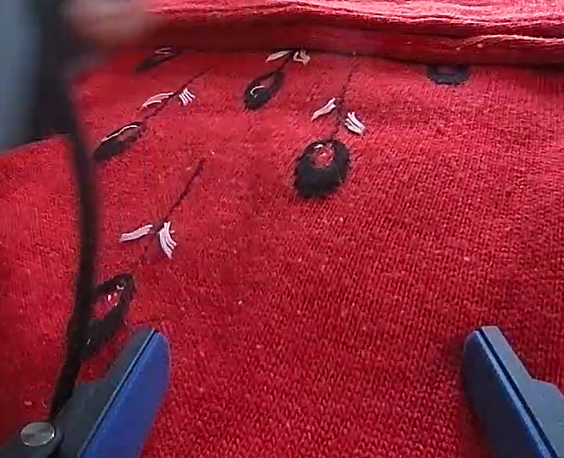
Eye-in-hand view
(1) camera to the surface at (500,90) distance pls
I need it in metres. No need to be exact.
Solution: Around 0.17 m
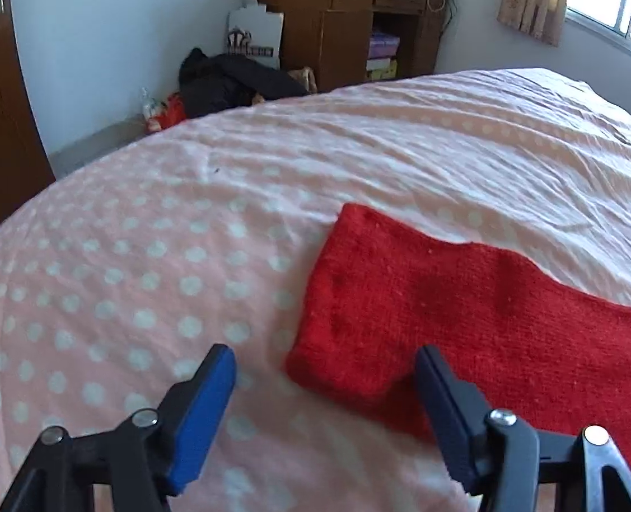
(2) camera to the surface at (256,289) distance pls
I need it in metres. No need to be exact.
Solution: Around 0.14 m
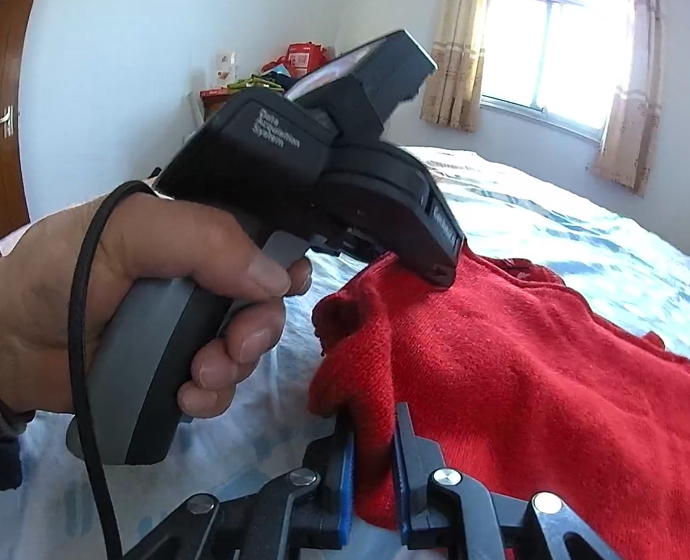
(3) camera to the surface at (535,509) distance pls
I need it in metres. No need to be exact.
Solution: Around 0.05 m
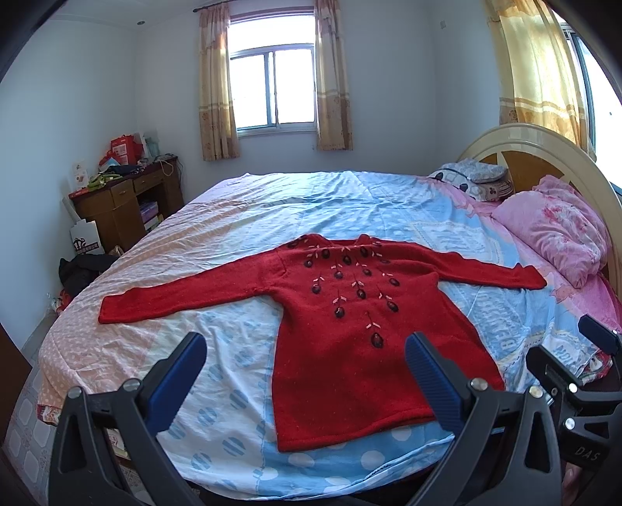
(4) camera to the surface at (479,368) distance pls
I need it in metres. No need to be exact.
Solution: Around 0.27 m
